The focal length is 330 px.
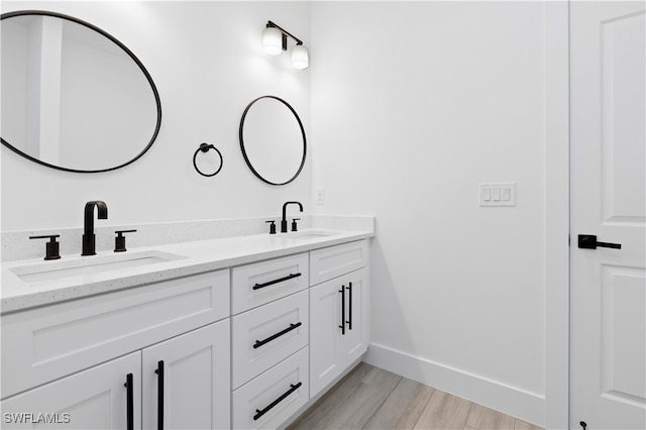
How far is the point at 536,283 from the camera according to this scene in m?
1.60

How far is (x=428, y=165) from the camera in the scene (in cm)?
191

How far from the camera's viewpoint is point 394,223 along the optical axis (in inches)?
80.7

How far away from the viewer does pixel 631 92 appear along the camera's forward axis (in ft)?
4.53

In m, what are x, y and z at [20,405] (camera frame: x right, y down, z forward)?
(-0.68, 0.43, 0.73)

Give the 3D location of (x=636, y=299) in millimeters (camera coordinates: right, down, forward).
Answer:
(1336, 359, 1387)

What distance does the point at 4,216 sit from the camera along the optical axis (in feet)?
3.72

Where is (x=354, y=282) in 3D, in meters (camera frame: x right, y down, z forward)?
(0.19, 0.40, 1.94)

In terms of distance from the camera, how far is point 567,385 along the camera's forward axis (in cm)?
153

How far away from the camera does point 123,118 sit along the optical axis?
4.70ft

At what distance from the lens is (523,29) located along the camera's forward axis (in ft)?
5.30

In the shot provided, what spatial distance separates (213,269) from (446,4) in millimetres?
1897

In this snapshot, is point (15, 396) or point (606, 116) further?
point (606, 116)

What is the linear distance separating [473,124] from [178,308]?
1.67 metres

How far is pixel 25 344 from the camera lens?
2.41ft

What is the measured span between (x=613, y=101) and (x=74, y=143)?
2.27 metres

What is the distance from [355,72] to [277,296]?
161cm

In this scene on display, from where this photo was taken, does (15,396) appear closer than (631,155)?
Yes

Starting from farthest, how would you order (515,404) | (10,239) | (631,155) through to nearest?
(515,404) → (631,155) → (10,239)

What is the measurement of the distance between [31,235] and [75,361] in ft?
2.10

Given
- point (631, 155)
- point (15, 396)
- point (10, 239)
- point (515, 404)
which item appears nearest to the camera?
point (15, 396)

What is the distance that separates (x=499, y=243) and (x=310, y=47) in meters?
1.89

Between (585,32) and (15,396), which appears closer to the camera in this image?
(15,396)
